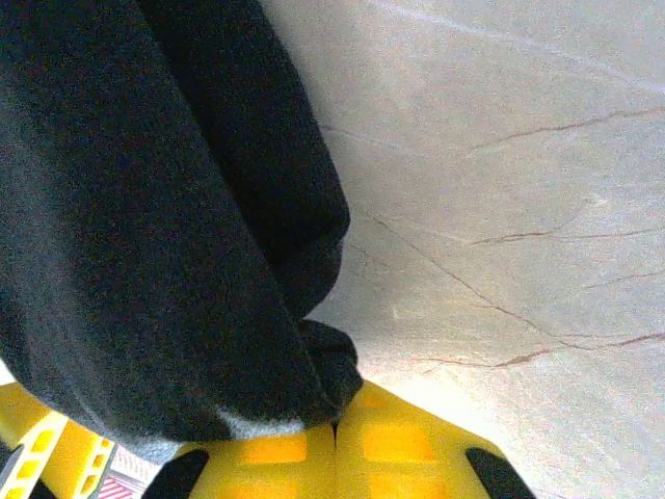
[request] Say whether the spot at pixel [474, 334] is located less than 4 cm from the camera that shot this. True or false?
[reply] false
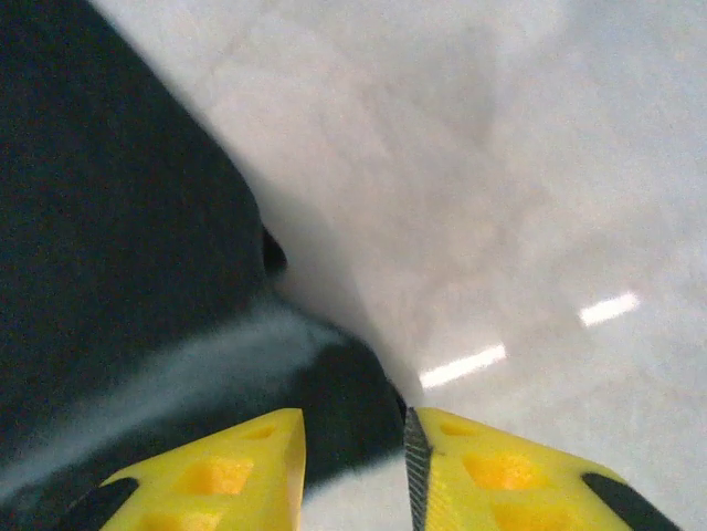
[request] Say whether the spot at pixel [462, 268] is located less than 7 cm from the camera that shot this. True or false?
[reply] false
